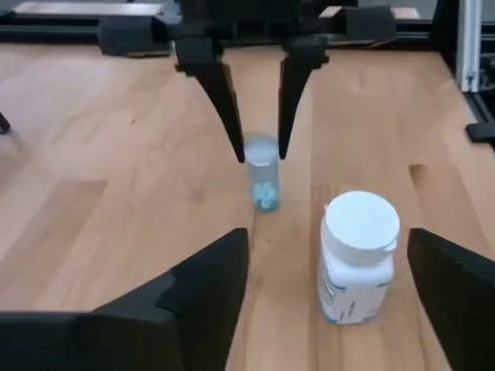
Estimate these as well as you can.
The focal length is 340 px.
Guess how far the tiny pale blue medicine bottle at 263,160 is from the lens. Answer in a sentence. The tiny pale blue medicine bottle at 263,160 is at a depth of 9.4 inches.
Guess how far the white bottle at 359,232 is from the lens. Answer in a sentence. The white bottle at 359,232 is at a depth of 6.6 inches.
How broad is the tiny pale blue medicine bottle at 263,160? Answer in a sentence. The breadth of the tiny pale blue medicine bottle at 263,160 is about 0.9 inches.
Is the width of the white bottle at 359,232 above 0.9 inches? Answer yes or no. Yes
